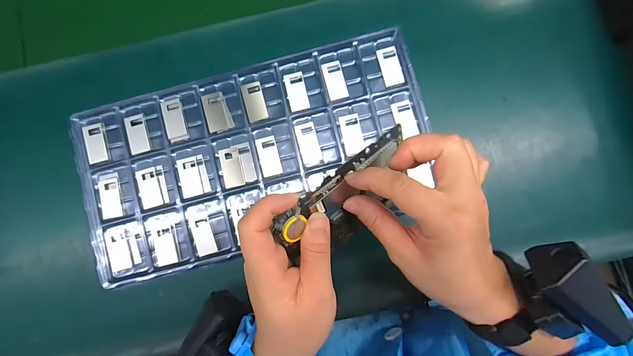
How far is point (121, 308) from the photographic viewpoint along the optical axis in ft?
1.16

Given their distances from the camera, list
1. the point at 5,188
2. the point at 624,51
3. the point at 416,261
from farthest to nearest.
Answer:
1. the point at 5,188
2. the point at 624,51
3. the point at 416,261

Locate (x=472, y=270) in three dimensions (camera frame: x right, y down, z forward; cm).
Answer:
(9.7, 5.8, 19.2)

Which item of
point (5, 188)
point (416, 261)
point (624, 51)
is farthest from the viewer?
point (5, 188)

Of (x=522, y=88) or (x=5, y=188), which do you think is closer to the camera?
(x=522, y=88)

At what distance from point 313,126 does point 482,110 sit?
192mm

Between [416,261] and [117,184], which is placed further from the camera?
[117,184]

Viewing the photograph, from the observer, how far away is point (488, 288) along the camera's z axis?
0.20m

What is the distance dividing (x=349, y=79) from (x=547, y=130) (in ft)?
0.75

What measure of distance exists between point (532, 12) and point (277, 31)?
294 millimetres

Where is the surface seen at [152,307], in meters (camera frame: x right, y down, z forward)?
(-0.184, 0.145, 0.345)

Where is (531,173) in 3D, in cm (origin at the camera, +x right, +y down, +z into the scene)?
(23.9, -0.5, 34.2)

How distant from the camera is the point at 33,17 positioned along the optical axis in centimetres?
39.6

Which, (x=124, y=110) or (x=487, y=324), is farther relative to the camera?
(x=124, y=110)

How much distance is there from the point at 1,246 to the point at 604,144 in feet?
2.34

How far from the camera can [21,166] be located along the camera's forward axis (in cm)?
38.7

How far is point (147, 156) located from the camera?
0.35m

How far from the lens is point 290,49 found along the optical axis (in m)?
0.38

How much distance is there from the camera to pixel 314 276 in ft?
0.68

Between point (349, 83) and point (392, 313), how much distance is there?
0.27 metres

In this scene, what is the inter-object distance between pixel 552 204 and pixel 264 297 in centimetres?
33.2

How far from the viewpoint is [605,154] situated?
0.34 m

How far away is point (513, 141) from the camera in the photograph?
346 millimetres
